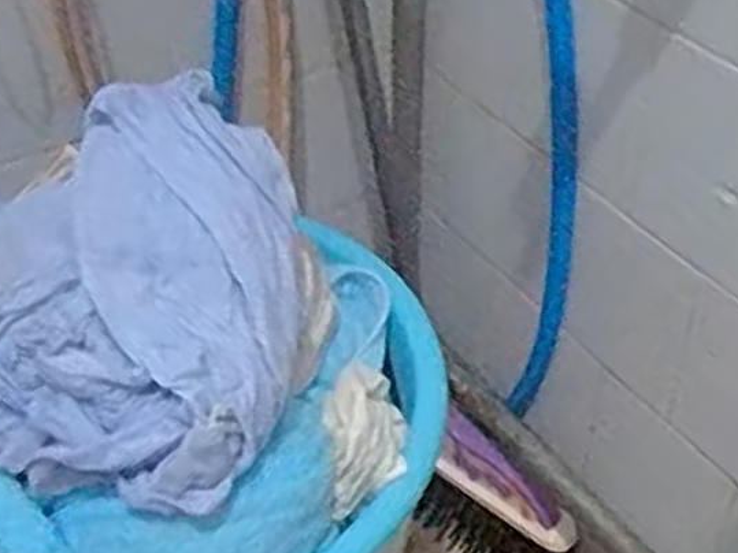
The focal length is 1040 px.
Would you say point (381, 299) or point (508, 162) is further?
point (508, 162)

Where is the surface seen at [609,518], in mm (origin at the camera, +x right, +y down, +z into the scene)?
(206, 207, 870)

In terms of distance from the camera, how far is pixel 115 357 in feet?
1.69

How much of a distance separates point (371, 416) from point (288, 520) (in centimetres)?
8.1

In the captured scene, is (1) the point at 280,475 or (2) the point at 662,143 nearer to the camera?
(1) the point at 280,475

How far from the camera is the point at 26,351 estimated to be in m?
0.54

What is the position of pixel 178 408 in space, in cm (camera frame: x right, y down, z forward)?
(-9.1, 6.3, 50.5)

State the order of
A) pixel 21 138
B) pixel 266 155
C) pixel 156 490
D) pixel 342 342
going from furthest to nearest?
pixel 21 138, pixel 342 342, pixel 266 155, pixel 156 490

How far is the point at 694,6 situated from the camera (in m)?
0.61

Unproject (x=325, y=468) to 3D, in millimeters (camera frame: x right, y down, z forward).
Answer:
(-24, 106, 575)

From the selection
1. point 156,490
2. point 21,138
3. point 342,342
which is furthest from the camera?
point 21,138

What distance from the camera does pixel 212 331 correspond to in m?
0.53

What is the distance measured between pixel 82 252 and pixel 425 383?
0.25 meters

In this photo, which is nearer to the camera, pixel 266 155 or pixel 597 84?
pixel 266 155

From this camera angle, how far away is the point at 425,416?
0.66 m

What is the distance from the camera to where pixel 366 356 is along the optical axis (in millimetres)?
677

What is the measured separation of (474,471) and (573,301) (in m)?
0.23

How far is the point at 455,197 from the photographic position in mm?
947

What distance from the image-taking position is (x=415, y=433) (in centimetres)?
64.9

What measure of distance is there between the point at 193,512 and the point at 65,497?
7.6 centimetres

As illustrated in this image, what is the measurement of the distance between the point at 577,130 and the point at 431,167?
216 mm

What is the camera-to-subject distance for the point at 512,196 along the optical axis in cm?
93.3

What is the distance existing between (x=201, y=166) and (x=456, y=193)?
0.41m
